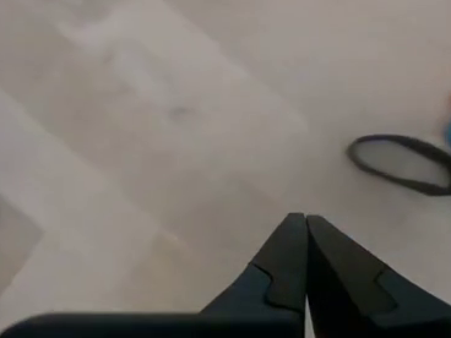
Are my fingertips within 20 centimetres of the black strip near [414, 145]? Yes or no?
yes
